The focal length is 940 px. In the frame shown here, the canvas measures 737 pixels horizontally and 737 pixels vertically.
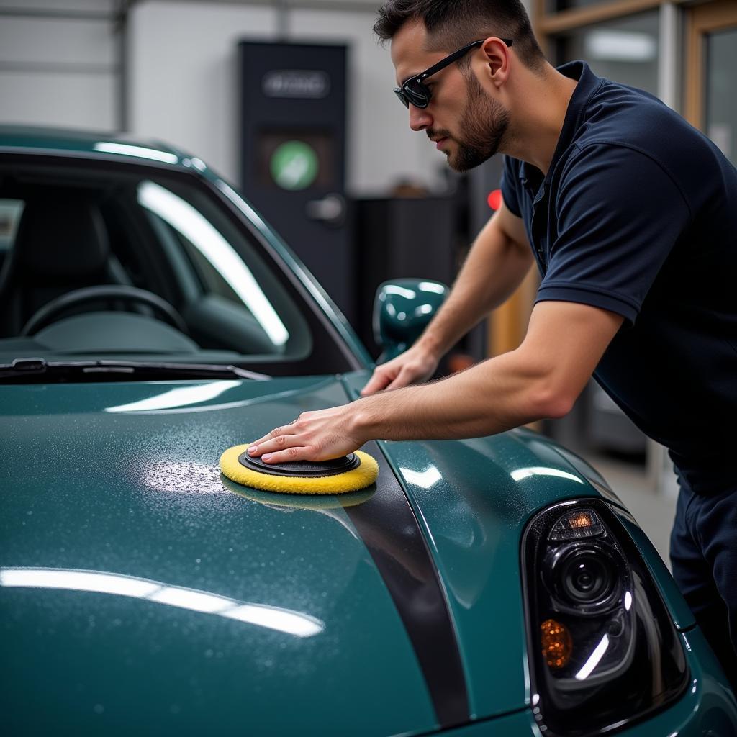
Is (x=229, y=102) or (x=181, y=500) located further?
(x=229, y=102)

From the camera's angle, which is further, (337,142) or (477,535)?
(337,142)

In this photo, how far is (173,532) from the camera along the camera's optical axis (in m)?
1.12

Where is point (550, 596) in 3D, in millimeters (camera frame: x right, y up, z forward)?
(225, -282, 1164)

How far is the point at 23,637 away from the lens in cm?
96

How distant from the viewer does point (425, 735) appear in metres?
0.96

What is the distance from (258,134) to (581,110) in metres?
6.41

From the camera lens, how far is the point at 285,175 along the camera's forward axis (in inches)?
302

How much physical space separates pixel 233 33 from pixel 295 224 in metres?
1.69

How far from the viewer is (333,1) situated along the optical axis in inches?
314

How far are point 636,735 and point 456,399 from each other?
0.46 m

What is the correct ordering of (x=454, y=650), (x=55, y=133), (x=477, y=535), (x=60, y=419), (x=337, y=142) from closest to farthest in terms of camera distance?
(x=454, y=650), (x=477, y=535), (x=60, y=419), (x=55, y=133), (x=337, y=142)

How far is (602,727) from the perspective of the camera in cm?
105

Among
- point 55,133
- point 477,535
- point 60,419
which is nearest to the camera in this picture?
point 477,535

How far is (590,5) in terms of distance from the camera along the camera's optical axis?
5023mm

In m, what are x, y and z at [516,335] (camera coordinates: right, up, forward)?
(0.86, 0.19, 5.46)

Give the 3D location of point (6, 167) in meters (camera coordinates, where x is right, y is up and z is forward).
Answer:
(-0.77, 0.43, 1.99)

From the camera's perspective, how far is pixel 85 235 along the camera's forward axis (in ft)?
7.36

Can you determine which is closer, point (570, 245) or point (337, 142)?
point (570, 245)

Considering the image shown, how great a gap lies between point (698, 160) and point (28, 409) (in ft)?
3.53

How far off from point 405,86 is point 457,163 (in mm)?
149

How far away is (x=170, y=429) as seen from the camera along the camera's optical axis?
1447 mm

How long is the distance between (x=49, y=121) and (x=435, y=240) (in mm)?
3291
